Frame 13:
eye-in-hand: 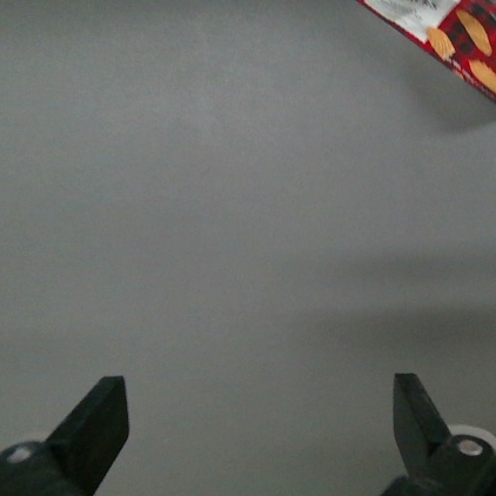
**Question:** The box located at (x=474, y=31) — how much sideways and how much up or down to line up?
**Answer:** 17.2 cm to the right, then 18.6 cm up

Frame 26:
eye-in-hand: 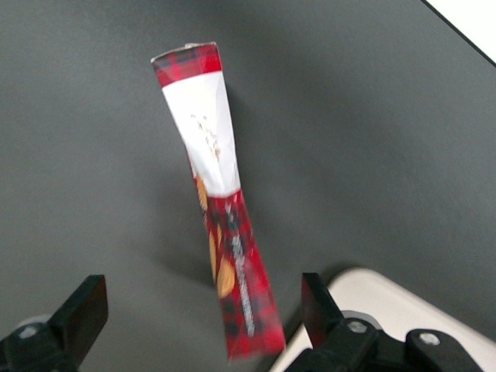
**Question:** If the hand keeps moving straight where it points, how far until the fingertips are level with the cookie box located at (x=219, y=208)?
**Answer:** 5.3 cm

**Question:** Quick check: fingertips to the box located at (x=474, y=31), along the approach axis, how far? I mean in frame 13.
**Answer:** 26.1 cm

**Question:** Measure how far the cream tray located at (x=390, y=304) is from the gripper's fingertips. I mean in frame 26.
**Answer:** 26.1 cm

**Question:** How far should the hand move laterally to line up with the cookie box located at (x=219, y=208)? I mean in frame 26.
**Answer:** 0.8 cm to the right

